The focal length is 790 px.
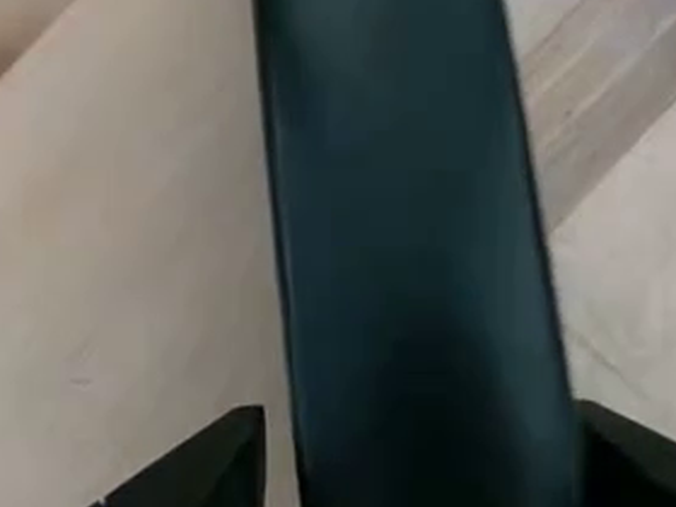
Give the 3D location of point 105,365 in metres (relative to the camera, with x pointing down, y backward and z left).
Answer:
(0.020, -0.136, 0.041)

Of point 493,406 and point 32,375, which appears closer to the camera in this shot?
point 493,406

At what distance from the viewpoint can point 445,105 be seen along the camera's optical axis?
8.8 centimetres

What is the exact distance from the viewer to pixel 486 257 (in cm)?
8.3

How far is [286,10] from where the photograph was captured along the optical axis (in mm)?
92

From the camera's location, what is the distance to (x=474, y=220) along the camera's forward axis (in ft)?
0.275

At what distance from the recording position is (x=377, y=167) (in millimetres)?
87

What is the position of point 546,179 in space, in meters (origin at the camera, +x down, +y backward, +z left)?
(-0.012, -0.135, -0.036)

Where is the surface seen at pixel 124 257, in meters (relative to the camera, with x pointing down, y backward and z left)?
(0.001, -0.138, 0.038)

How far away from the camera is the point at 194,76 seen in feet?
0.466

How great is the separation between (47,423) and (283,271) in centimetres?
7.2

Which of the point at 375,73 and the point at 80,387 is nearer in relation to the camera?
the point at 375,73

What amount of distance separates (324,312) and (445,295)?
0.042ft

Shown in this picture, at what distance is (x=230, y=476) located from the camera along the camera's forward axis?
0.266 ft

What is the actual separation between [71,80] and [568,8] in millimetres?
90

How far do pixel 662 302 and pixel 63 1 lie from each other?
0.119 metres

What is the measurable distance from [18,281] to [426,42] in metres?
0.088

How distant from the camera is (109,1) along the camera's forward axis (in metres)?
0.145

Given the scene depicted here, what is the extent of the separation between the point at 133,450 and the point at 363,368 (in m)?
0.068

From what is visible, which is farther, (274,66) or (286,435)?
(286,435)

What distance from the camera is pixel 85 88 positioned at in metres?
0.143
